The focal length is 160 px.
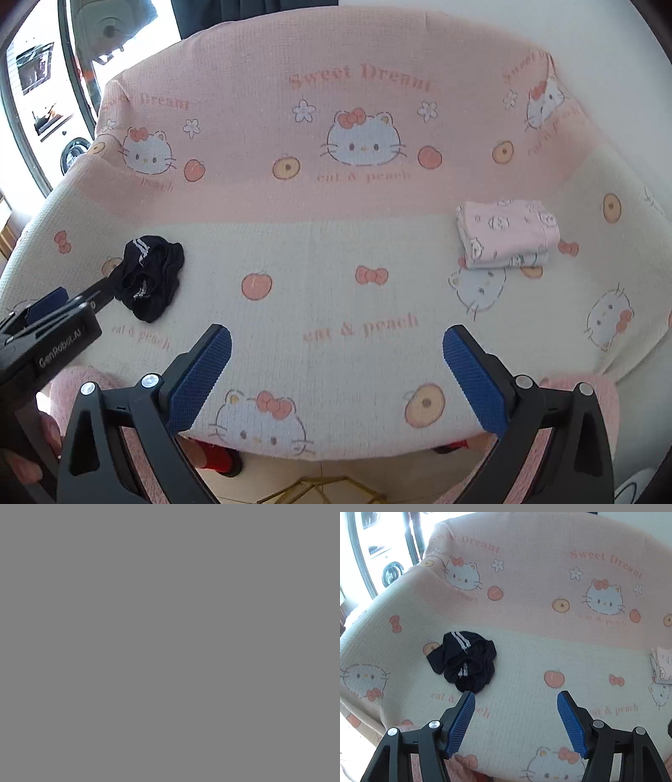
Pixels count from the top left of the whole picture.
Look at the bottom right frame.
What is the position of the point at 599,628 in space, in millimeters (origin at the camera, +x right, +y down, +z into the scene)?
(348, -72, 509)

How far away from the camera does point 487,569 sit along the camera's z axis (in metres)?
0.607

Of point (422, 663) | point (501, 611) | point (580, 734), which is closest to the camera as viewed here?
point (580, 734)

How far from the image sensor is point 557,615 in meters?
0.568

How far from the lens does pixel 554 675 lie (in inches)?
15.74

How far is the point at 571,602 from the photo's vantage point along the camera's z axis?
1.899 feet

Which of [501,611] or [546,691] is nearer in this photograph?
[546,691]

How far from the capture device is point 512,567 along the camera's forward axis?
1.910ft

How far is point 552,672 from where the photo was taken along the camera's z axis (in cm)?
40.7

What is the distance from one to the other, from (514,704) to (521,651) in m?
0.169

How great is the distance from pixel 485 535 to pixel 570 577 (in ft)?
1.286

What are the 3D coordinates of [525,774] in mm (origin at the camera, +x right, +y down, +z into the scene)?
(34, 260, 240)

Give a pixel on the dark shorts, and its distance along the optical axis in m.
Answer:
(465, 662), 0.399 m

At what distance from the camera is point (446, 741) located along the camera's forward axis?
0.062 meters

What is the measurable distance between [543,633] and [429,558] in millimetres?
545

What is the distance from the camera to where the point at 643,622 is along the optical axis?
0.502 m

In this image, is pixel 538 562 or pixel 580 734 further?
pixel 538 562

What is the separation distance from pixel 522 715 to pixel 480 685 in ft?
0.414
